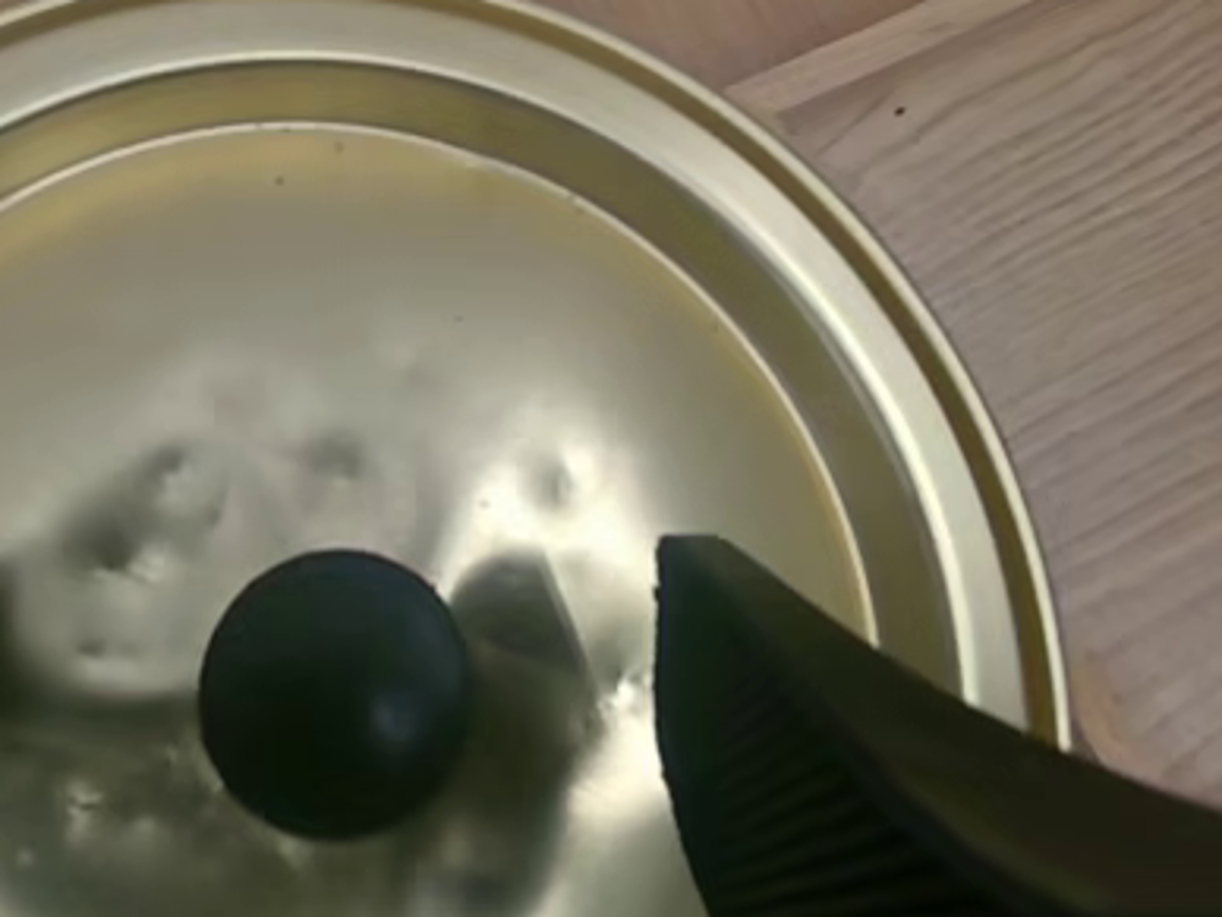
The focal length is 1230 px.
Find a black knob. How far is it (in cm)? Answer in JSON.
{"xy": [332, 691], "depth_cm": 10.5}
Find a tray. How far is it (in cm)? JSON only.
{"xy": [1173, 319], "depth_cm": 23.0}
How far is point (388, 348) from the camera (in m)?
0.143
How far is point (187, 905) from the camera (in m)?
0.121
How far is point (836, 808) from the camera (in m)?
0.074
